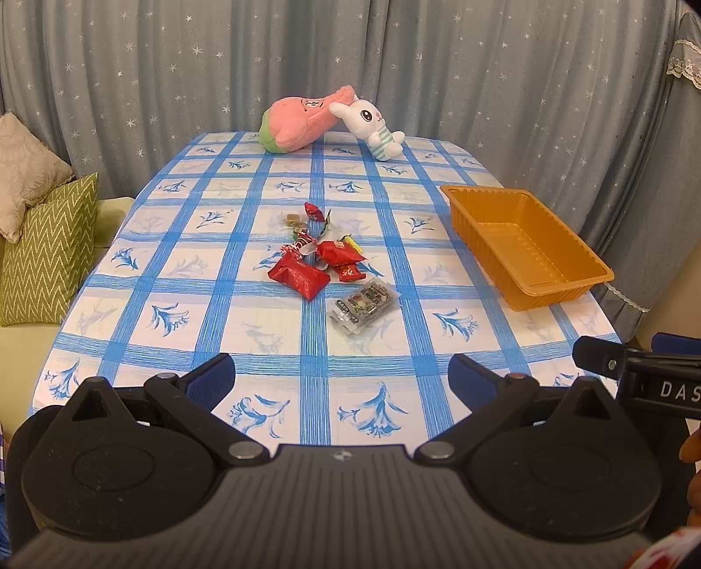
Q1. Which of the spot at (x=143, y=130) or the spot at (x=387, y=201) is the shorter distance from the camera?
A1. the spot at (x=387, y=201)

Q2. Which of the spot at (x=326, y=392) or the spot at (x=109, y=100) is the shorter distance from the camera?
A2. the spot at (x=326, y=392)

Q3. Which of the spot at (x=324, y=423) or the spot at (x=147, y=329) is the shorter distance from the camera?
A3. the spot at (x=324, y=423)

Q4. How far back from the lens is the spot at (x=157, y=192)? I need it in cm.
A4. 56.7 centimetres

